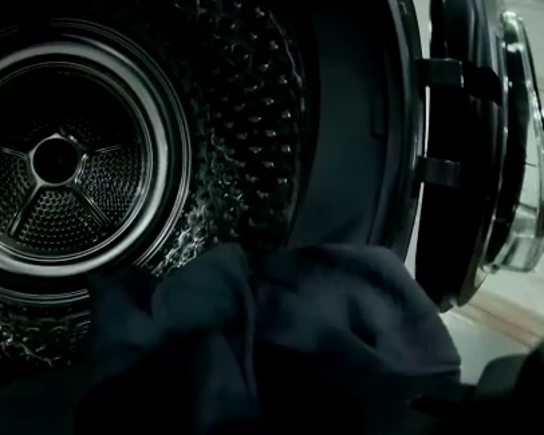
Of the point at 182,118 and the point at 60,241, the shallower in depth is the point at 60,241.
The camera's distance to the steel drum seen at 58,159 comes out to 24.8 cm.
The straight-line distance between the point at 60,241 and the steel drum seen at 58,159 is 17.2 cm.
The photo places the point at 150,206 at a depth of 41.3 cm.
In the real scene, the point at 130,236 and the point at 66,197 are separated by 16.6 cm, point to point.
